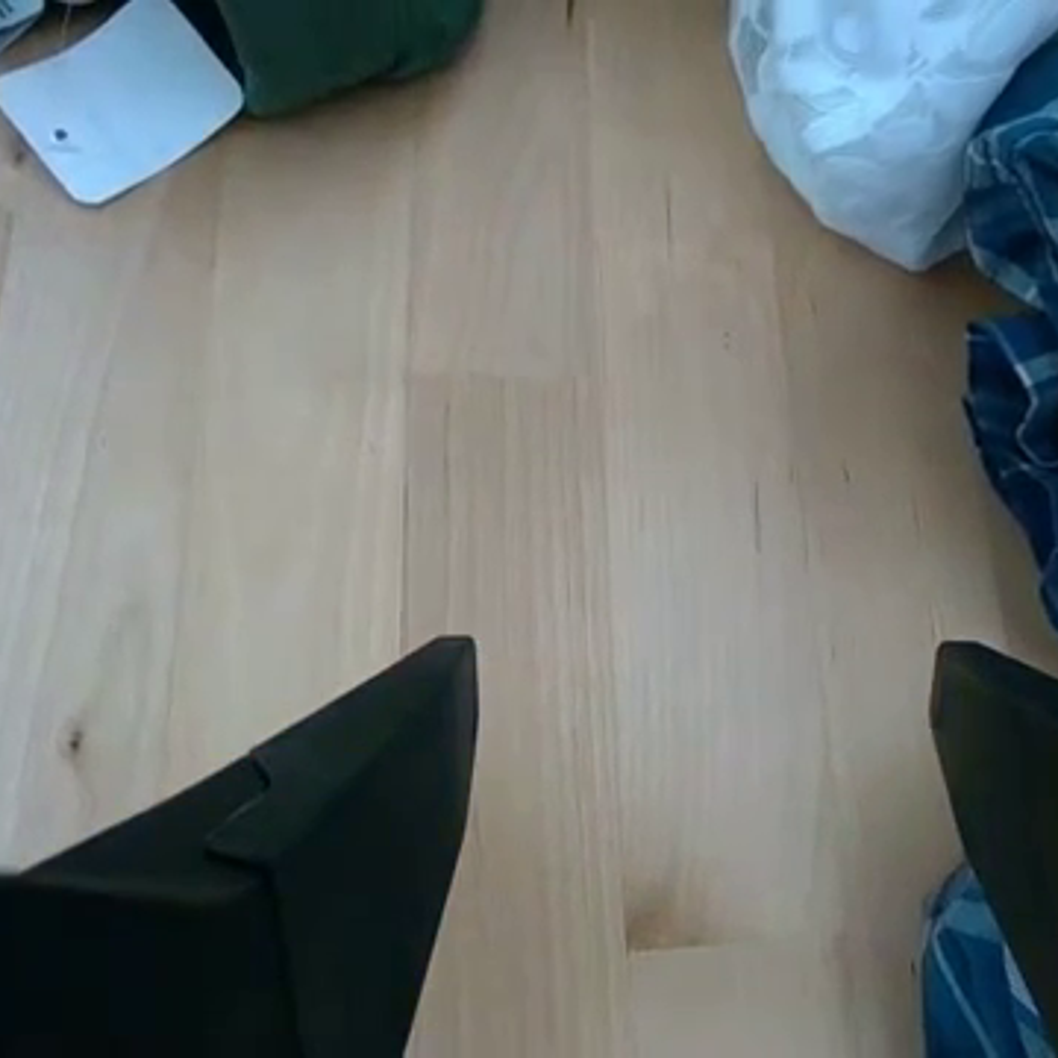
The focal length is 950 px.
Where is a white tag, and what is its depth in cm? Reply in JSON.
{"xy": [127, 101], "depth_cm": 23.8}
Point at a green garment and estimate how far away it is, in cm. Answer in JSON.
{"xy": [315, 45], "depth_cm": 23.0}
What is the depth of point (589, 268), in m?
0.26
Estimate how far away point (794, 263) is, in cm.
26.4
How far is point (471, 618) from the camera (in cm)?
21.9
